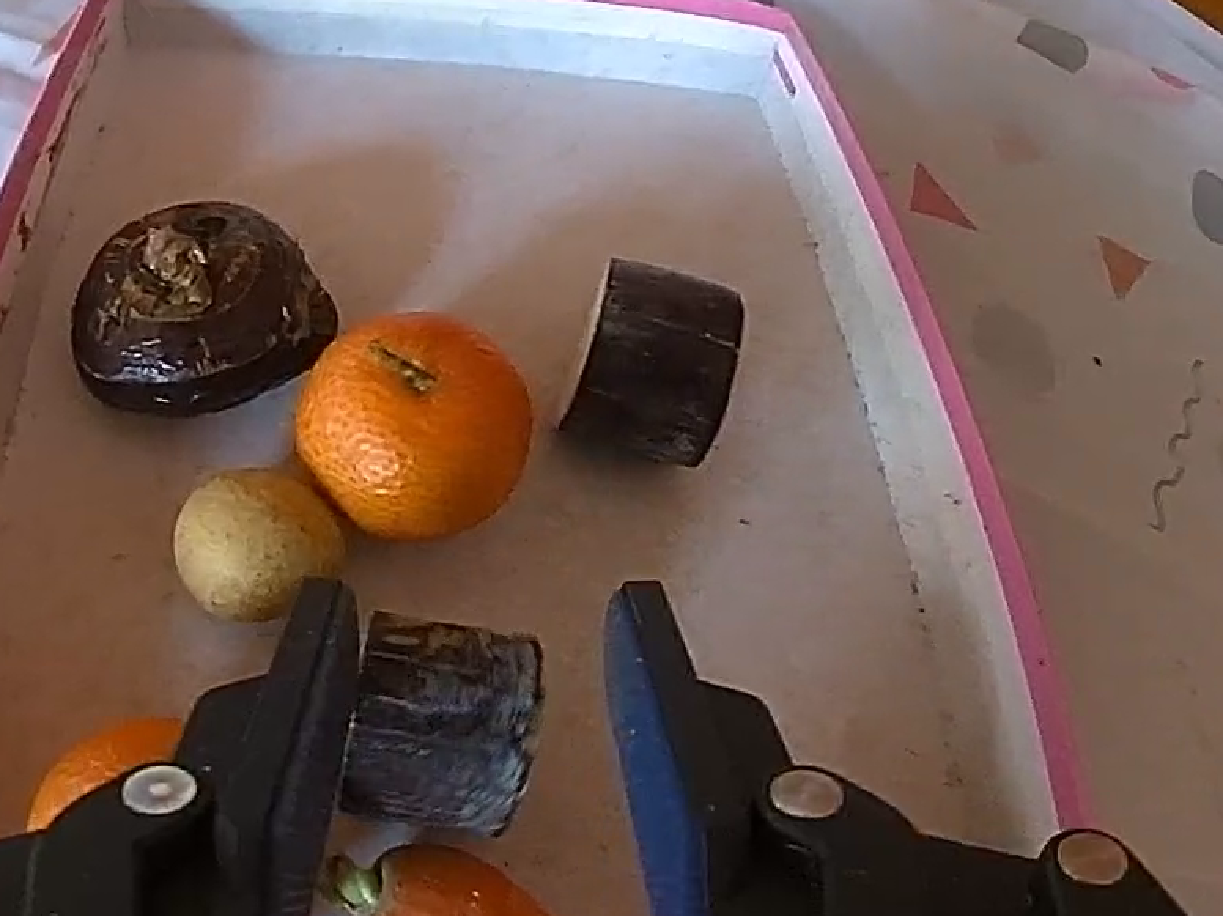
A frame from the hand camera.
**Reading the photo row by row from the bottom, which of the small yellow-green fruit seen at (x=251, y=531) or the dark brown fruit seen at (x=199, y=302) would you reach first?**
the small yellow-green fruit

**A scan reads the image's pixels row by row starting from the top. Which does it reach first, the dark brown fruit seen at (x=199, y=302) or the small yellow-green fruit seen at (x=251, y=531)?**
the dark brown fruit

